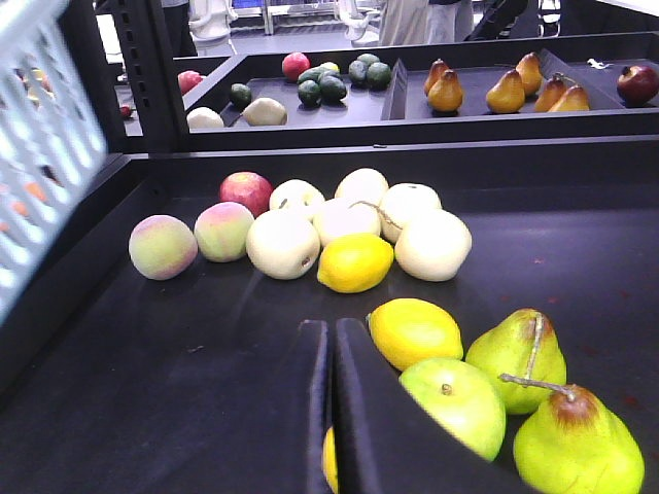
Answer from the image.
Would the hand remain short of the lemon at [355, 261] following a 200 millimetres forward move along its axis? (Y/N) Y
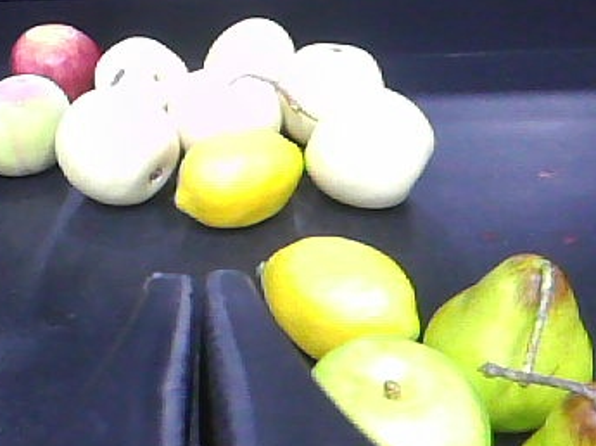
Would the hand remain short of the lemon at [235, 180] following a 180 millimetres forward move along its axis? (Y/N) Y
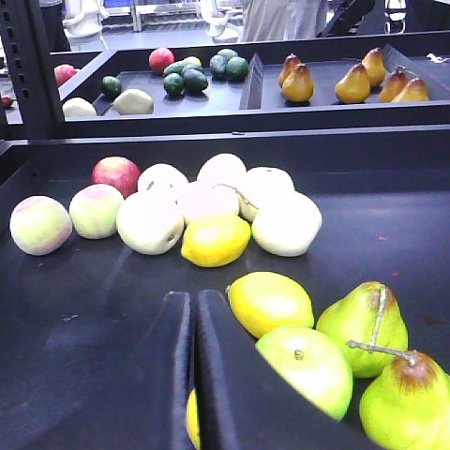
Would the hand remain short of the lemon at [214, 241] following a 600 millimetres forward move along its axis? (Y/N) N
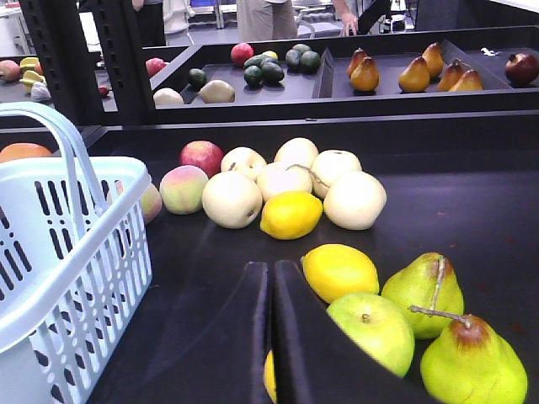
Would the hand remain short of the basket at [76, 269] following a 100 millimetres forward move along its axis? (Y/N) Y
